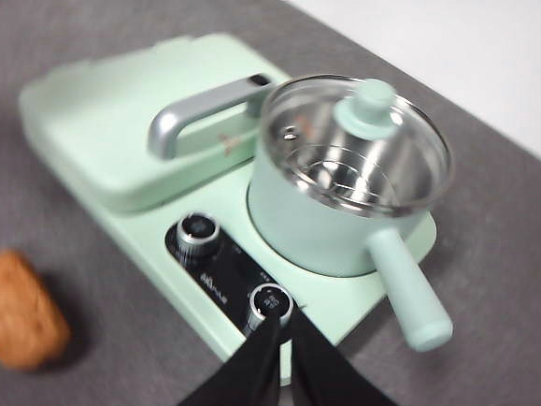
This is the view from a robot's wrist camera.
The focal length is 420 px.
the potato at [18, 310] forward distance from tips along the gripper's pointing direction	14.9 centimeters
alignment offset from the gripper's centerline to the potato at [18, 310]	18.5 centimeters left, then 9.1 centimeters down
